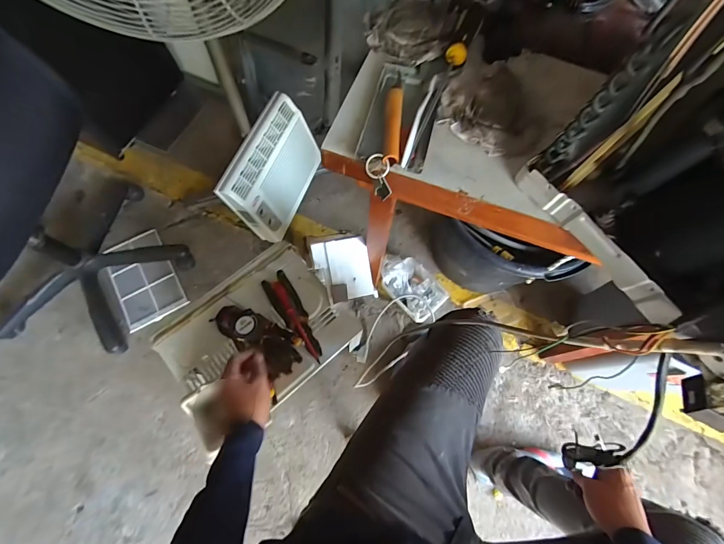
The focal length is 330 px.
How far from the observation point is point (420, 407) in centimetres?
50.3

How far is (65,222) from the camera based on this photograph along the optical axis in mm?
1211

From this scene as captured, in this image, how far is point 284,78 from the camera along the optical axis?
45.92 inches

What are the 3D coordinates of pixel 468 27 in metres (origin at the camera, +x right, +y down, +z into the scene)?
(0.156, -0.358, 0.484)

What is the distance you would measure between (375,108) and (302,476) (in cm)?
96.5

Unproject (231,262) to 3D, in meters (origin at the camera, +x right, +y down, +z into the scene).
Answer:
(-0.471, -0.034, 1.193)

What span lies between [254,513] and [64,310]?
0.845m

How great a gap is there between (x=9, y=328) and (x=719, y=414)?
1.586 m

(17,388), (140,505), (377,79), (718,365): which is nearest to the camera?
(718,365)

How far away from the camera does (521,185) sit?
416 millimetres

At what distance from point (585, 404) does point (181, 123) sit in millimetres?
1795

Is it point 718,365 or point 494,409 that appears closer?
point 718,365

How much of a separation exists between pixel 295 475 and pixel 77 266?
911mm

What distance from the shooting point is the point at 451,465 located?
0.487m

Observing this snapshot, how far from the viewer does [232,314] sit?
0.746 metres

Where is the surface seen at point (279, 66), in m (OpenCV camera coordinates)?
(-0.285, -0.705, 1.137)

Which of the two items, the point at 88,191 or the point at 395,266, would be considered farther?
the point at 88,191

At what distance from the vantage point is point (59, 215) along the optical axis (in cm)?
119.6

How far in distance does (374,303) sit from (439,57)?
2.475 feet

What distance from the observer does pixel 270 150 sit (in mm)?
1036

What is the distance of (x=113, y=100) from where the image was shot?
1.122 meters

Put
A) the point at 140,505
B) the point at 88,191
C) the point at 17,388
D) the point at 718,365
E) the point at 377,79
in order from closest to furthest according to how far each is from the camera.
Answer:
the point at 718,365, the point at 377,79, the point at 140,505, the point at 17,388, the point at 88,191

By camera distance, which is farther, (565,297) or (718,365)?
(565,297)
